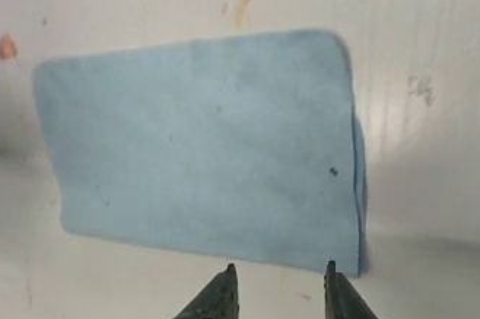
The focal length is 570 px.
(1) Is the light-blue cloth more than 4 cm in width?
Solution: Yes
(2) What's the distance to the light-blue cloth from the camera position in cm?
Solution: About 19.5 cm
